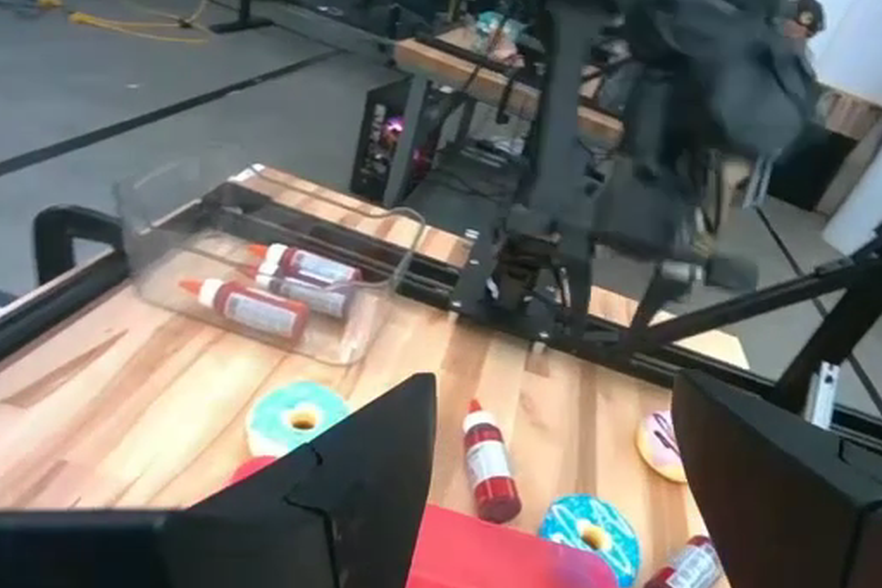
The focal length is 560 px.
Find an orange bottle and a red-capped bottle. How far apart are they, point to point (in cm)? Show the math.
Orange bottle: pixel (276, 316), depth: about 51.9 cm
Red-capped bottle: pixel (483, 440), depth: about 47.6 cm
Offset in the image plane: about 22.1 cm
Depth offset = 51.9 - 47.6 = 4.3 cm
Total distance = sqrt(offset in the image plane^2 + depth offset^2) = sqrt(22.1^2 + 4.3^2) = 22.5 cm
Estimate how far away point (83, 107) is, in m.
2.54
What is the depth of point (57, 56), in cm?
289.0
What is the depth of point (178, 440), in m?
0.42
